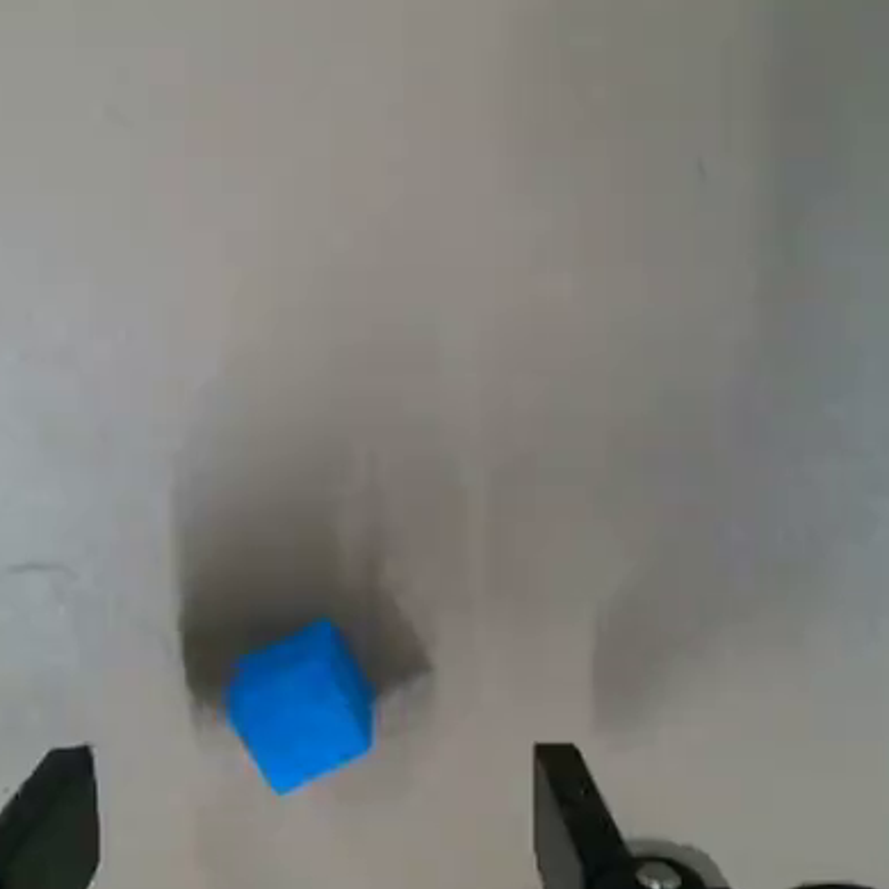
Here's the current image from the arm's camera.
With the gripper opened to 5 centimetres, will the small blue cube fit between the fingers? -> yes
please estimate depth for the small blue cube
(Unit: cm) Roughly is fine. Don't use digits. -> fifteen centimetres
